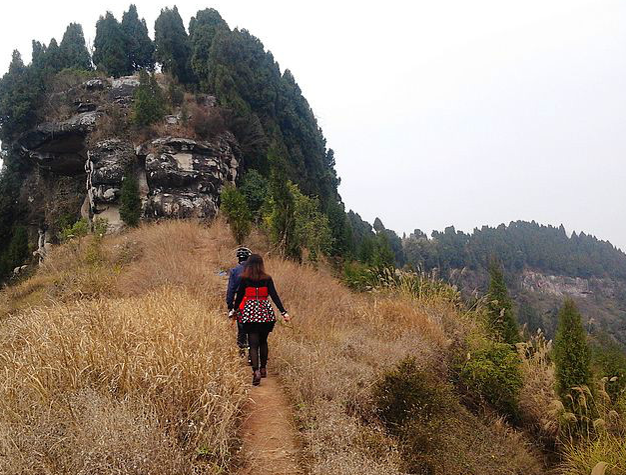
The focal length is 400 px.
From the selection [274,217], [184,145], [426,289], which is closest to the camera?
[426,289]

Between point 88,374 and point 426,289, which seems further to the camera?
point 426,289

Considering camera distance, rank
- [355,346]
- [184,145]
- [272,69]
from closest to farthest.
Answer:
[355,346]
[184,145]
[272,69]

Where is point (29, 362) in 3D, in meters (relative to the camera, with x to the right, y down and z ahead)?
(-2.28, 1.01, 3.14)

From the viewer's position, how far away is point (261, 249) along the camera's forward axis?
1134 centimetres

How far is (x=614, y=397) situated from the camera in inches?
238

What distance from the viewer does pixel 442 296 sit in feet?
25.6

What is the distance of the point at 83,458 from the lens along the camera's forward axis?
7.56 feet

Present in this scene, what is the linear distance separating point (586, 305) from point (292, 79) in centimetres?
6120

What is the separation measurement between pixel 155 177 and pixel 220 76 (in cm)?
856

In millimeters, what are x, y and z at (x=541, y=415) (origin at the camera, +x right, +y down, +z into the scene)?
(3213, 2505, 5736)

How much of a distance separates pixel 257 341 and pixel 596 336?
735 cm

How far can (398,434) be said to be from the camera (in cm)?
343

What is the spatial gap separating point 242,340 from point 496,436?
3.21 m

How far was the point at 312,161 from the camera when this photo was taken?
2864 centimetres

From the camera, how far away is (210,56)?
2286cm

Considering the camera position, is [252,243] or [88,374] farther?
[252,243]

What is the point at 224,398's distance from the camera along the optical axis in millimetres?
3146

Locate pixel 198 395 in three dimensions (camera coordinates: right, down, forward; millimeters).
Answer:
(-889, 1221, 3058)

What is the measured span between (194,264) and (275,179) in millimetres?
3991

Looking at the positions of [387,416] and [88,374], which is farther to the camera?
[387,416]

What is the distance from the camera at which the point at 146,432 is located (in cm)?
251

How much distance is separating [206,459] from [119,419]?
641 mm
